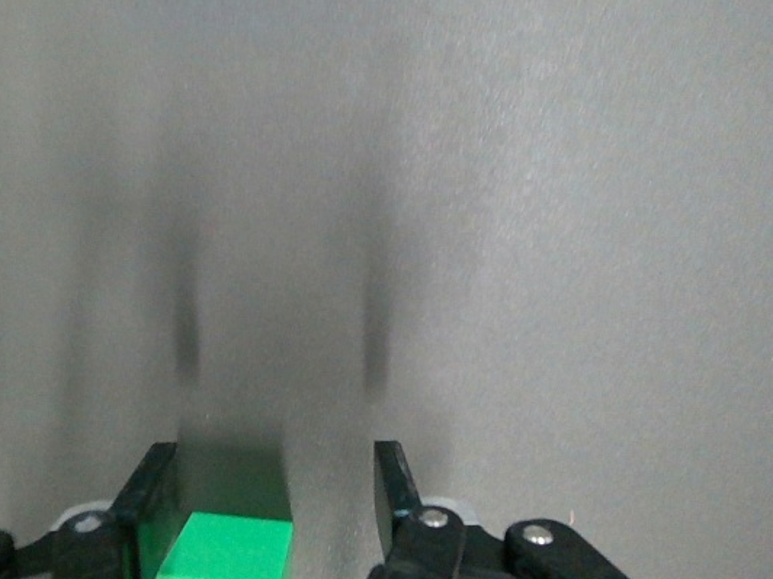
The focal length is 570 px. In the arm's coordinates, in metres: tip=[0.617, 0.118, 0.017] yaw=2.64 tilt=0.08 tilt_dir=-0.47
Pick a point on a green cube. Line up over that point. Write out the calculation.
Green cube: at (223, 569)
Spot straight below the gripper: (286, 463)
Gap right in the image ≈ -0.016 m
Gap up in the image ≈ -0.019 m
Image right, in the arm's axes = (cos(yaw), sin(yaw)) = (cos(2.64), sin(2.64)) = (-0.877, 0.481)
Image up, in the arm's axes = (-sin(yaw), cos(yaw)) = (-0.481, -0.877)
Move = gap right × image right + gap up × image up = -0.016 × (-0.877, 0.481) + (-0.019) × (-0.481, -0.877) = (0.023, 0.009) m
New position = tip + move = (0.617, 0.118) + (0.023, 0.009) = (0.640, 0.127) m
Distance to move = √(0.023² + 0.009²) = 0.025 m
Lined up before moving (within 0.02 m)? 0.025 ≥ 0.02, so no
